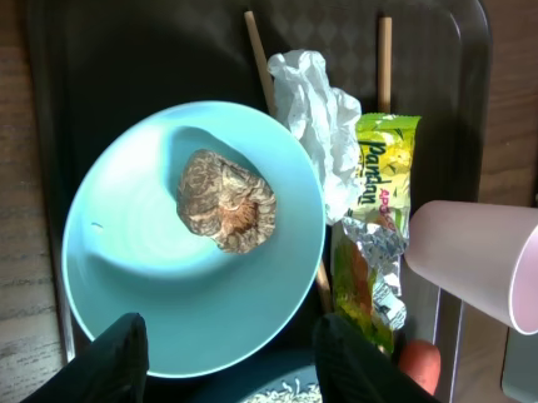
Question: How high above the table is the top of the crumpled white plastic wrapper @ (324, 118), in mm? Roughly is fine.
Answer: 59 millimeters

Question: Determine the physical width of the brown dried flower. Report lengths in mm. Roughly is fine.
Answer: 38 millimeters

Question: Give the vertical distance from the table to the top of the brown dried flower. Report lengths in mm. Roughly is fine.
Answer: 32 millimeters

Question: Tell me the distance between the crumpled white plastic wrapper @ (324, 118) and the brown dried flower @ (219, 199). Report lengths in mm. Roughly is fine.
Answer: 60 millimeters

